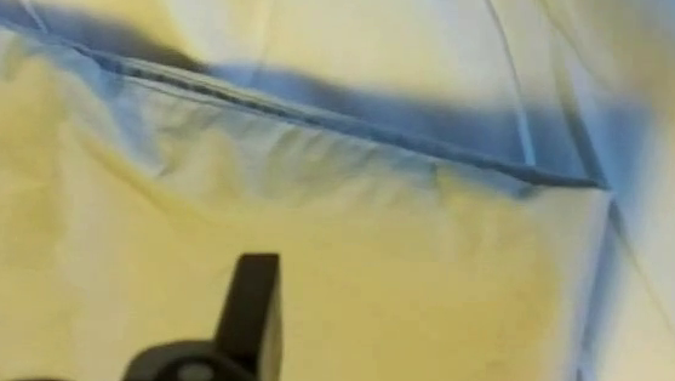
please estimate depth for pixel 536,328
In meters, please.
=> About 0.245 meters.
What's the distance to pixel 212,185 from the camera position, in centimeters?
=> I'd say 27.8 centimeters.
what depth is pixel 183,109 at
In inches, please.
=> 11.2 inches or so.
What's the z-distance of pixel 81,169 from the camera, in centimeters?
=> Its depth is about 29.7 centimeters.
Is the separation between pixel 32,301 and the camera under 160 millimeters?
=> no
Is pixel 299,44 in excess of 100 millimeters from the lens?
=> yes
